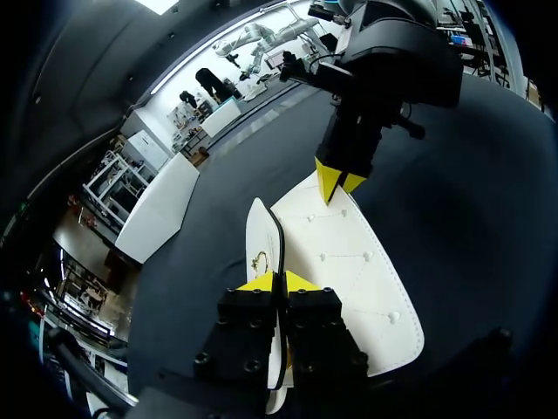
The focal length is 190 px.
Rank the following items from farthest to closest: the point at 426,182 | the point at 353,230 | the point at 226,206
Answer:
the point at 226,206 → the point at 426,182 → the point at 353,230

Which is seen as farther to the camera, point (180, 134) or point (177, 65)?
point (180, 134)

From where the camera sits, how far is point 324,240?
15.3 cm

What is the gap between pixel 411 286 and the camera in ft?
0.414

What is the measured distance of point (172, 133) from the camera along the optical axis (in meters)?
4.637

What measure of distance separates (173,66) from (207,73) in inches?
60.14

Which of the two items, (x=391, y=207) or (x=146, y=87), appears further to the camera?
(x=146, y=87)

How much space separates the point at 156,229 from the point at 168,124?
5.618 m

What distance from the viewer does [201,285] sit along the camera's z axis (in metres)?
0.293

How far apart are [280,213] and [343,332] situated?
157 millimetres

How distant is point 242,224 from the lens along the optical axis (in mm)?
337

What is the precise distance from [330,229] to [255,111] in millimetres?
1175

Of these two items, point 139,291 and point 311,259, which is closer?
point 311,259

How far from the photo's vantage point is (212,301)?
9.99 inches

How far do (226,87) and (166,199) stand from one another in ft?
14.692

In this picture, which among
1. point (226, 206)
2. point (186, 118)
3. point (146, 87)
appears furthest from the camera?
point (186, 118)

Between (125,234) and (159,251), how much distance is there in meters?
0.149

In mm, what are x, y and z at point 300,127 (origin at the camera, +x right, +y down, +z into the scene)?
(60, -221, 473)

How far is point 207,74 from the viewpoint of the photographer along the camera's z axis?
3.227m

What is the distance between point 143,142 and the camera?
362.6cm

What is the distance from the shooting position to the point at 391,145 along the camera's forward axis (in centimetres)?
24.4

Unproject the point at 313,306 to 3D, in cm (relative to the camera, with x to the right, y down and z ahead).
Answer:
(1.6, 4.5, 7.4)

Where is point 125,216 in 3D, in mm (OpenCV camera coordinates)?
(-2500, 129, 2258)
